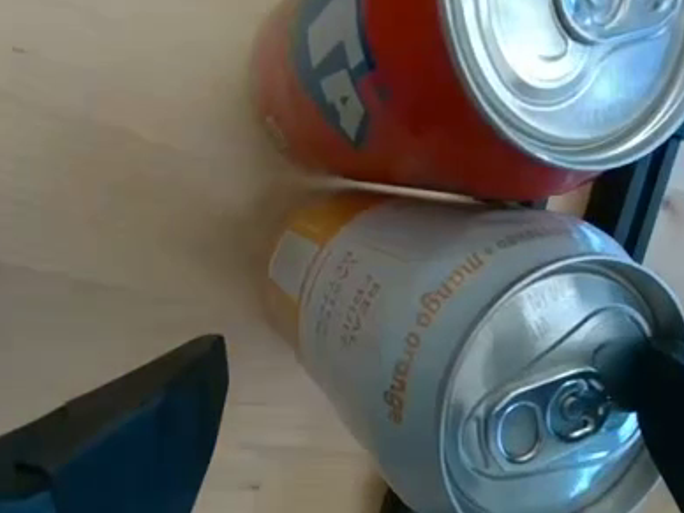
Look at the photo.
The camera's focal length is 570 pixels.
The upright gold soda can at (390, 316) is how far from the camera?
10.3 cm
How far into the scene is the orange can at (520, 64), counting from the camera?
8.5 cm
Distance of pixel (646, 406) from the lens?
9.9 cm
